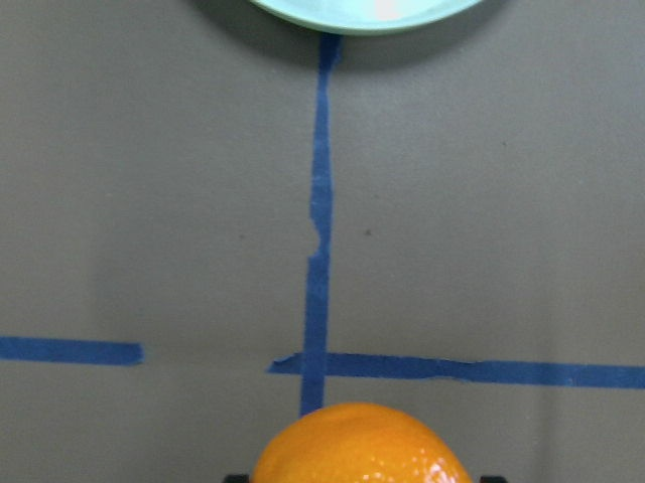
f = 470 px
Operator: Estimate the camera's range to the point at (143, 421).
Robot: 19.4cm
Operator: Does the point at (88, 51) sit beyond the 29cm mark from the camera? Reply YES or NO.
Robot: NO
Operator: Distance of the orange seen at (361, 445) from the lens?
Robot: 15.1cm
Operator: In this picture, how far from the camera is the point at (183, 67)?
Robot: 20.6cm
